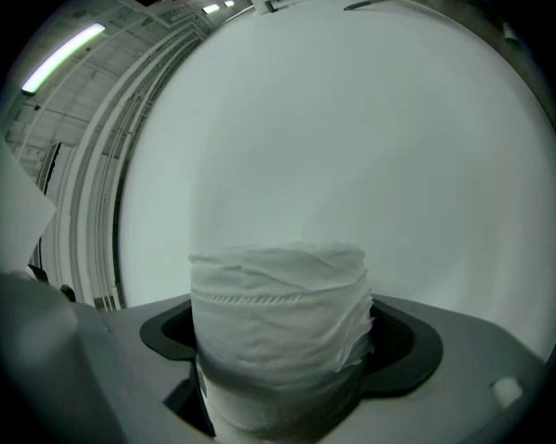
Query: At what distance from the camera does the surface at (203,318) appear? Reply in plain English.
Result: Depth: 2.5 inches.
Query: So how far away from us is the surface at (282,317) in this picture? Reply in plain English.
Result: 2.4 inches from the camera.
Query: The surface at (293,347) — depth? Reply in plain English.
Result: About 2.1 inches.
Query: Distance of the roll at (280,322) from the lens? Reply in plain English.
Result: It's roughly 2.3 inches from the lens.
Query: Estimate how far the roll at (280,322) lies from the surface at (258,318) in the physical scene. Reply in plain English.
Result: 0.5 inches
